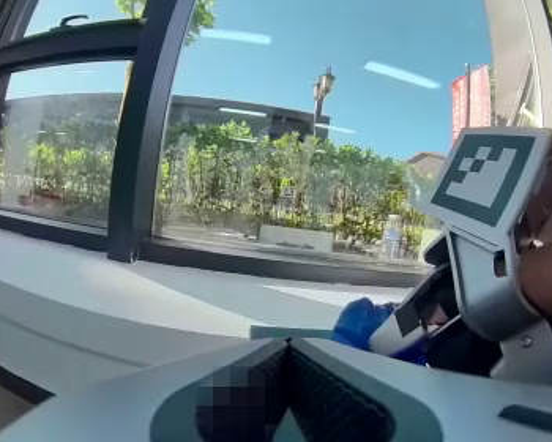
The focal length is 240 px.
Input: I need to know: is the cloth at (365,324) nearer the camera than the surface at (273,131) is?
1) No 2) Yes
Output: 2)
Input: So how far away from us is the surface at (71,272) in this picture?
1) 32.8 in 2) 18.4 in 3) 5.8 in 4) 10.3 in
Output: 2)
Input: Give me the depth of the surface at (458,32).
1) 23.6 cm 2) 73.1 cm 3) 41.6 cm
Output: 2)
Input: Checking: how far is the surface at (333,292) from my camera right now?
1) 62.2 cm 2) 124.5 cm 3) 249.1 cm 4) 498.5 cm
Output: 1)
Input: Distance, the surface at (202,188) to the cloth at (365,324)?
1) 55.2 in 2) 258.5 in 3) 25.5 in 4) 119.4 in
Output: 3)
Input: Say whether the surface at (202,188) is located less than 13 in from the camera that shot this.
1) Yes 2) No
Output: 2)
